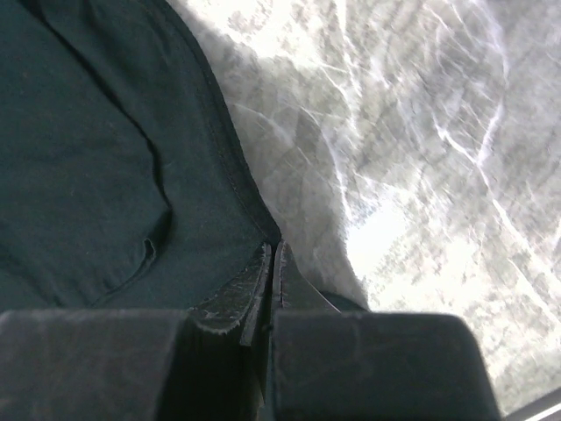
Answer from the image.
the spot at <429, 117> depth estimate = 16.9 centimetres
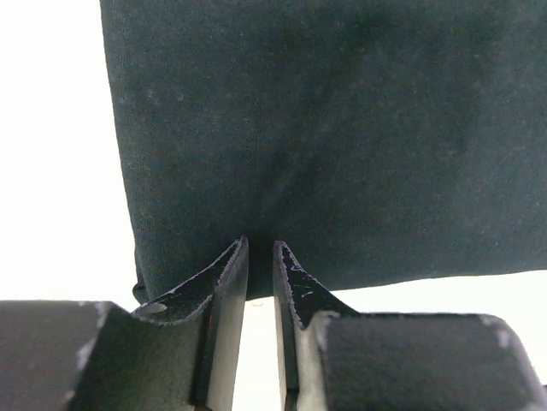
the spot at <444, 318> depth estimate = 3.3 centimetres
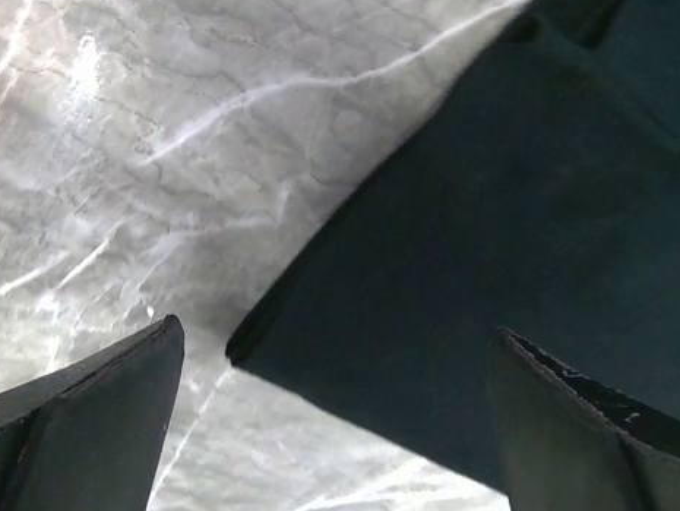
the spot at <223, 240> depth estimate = 15.3 centimetres
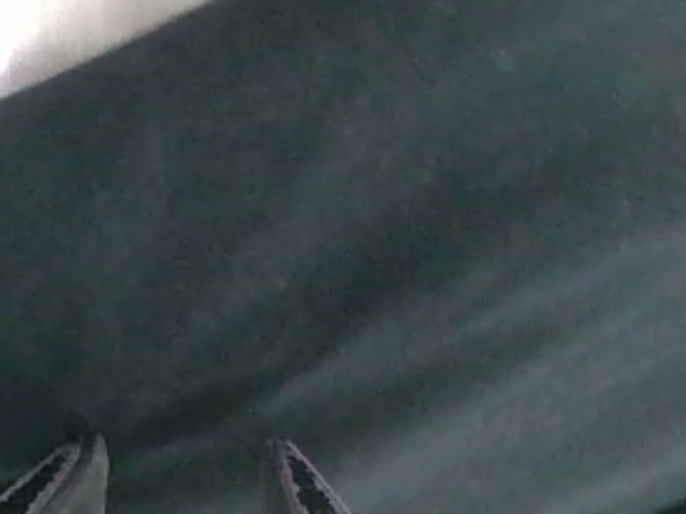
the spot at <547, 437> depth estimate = 17.4 centimetres
